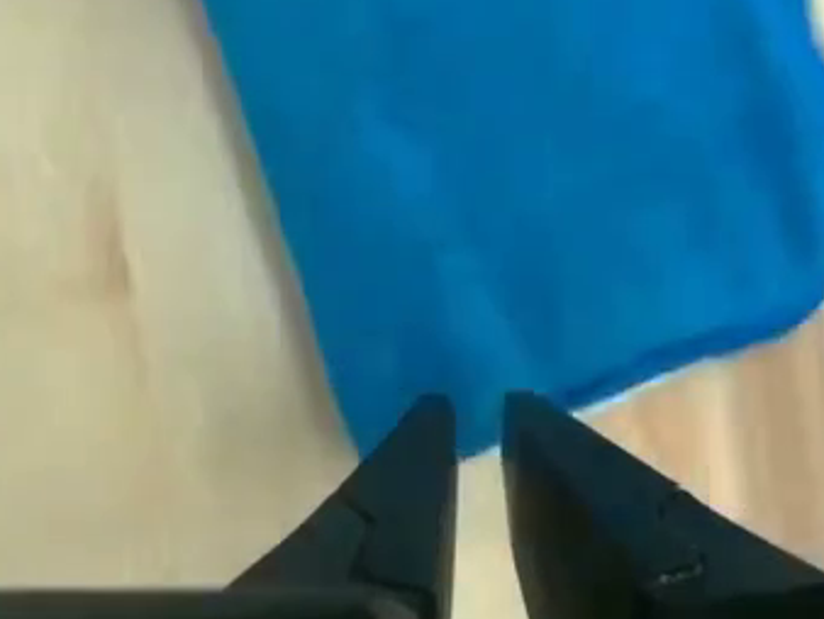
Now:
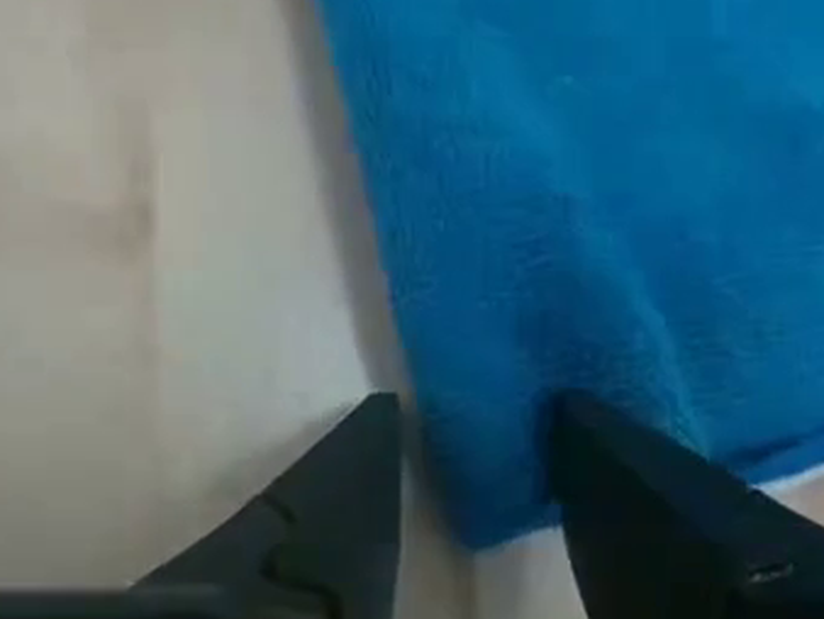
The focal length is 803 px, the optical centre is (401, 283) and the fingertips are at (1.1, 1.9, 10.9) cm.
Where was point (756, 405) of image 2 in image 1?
[583, 351]
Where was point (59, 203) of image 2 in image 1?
[59, 273]
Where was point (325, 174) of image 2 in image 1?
[247, 203]
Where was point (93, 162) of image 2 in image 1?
[79, 233]
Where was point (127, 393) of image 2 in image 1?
[132, 407]
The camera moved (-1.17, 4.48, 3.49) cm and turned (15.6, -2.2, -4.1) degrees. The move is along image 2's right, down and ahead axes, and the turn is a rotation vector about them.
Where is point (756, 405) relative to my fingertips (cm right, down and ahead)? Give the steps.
Match in image 1: (583, 351)
Lens distortion: small
Without the rotation = (583, 351) rotated by (-15.6, 2.2, 4.1) degrees = (615, 599)
Disparity in y = 599 − 405 = 194 px
Pixels from centre = 599 − 283 = 316 px
Depth = (focal length × move down − pixels from centre × move ahead) ÷ disparity = (803 × 4.48 − 316 × 3.49) ÷ 194 = (3597.44 − 1102.84) ÷ 194 = 2494.6 ÷ 194 = 12.9 cm
Right of the camera = (x − centre x) × depth ÷ focal length = (756 − 401) × 12.9 ÷ 803 = 5.7 cm
Down from the camera = (y − centre y) × depth ÷ focal length = (405 − 283) × 12.9 ÷ 803 = 2.0 cm
From the fingertips = (right, down, depth) − fingertips = (5.7, 2.0, 12.9) − (1.1, 1.9, 10.9) = (4.6, 0.1, 2.0) cm
Between the fingers? no
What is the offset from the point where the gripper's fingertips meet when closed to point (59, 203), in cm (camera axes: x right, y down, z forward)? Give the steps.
Match in image 1: (59, 273)
Lens distortion: small
Without the rotation = (59, 273) rotated by (-15.6, 2.2, 4.1) degrees = (79, 470)
Disparity in y = 470 − 203 = 267 px
Pixels from centre = 470 − 283 = 187 px
Depth = (focal length × move down − pixels from centre × move ahead) ÷ disparity = (803 × 4.48 − 187 × 3.49) ÷ 267 = (3597.44 − 652.63) ÷ 267 = 2944.81 ÷ 267 = 11.0 cm
Right of the camera = (x − centre x) × depth ÷ focal length = (59 − 401) × 11.0 ÷ 803 = -4.7 cm
Down from the camera = (y − centre y) × depth ÷ focal length = (203 − 283) × 11.0 ÷ 803 = -1.1 cm
From the fingertips = (right, down, depth) − fingertips = (-4.7, -1.1, 11.0) − (1.1, 1.9, 10.9) = (-5.8, -3.0, 0.1) cm
Between the fingers? no
